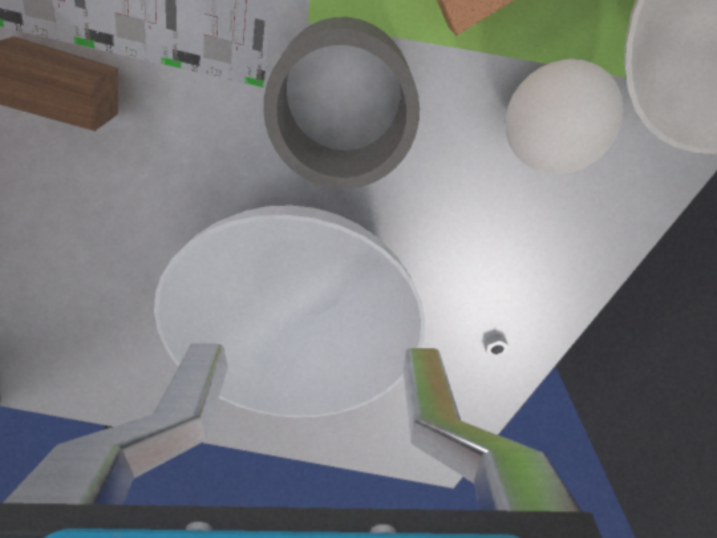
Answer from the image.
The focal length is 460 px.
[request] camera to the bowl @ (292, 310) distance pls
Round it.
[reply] 42cm
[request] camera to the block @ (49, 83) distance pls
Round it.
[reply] 27cm
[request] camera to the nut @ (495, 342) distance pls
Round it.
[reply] 43cm
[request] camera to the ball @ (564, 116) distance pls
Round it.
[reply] 26cm
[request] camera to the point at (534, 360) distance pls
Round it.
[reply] 46cm
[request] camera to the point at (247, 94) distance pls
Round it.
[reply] 31cm
